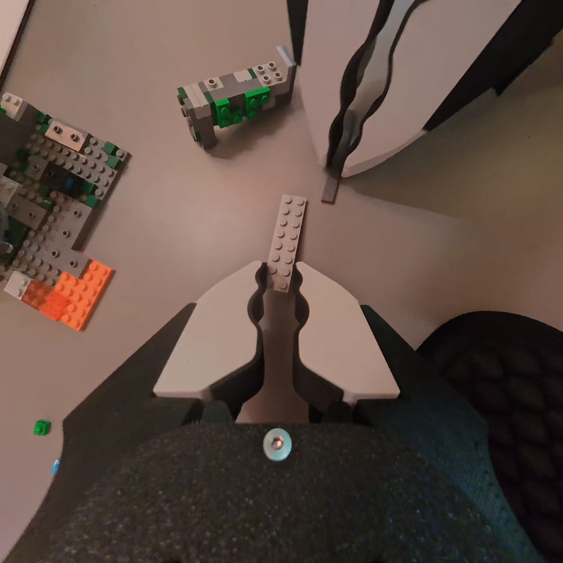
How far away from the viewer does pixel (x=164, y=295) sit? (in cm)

about 16.3 cm

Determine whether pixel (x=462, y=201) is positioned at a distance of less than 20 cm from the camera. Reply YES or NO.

YES

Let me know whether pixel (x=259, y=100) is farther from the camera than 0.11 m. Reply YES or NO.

YES

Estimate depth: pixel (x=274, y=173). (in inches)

about 6.4 in

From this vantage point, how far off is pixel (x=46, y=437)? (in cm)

about 16.2 cm

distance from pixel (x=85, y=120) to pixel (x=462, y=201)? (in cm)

about 27.6 cm

